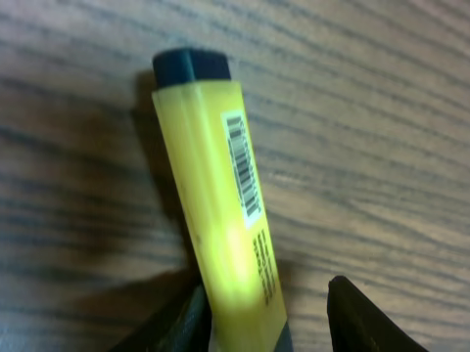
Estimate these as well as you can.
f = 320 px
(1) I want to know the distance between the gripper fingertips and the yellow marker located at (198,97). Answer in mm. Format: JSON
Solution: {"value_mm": 60}
